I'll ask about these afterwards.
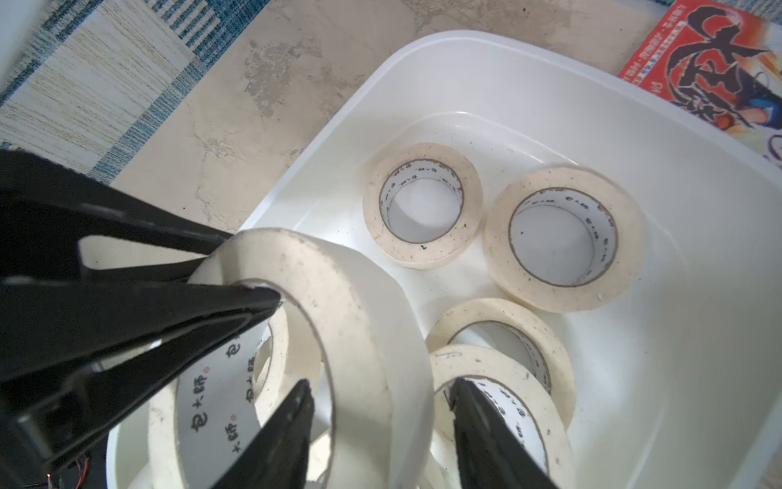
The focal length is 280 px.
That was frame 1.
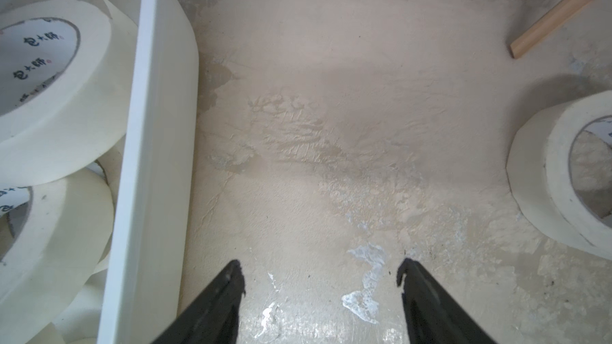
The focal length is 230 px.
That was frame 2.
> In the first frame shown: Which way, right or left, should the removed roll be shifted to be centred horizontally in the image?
Left.
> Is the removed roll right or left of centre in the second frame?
Left.
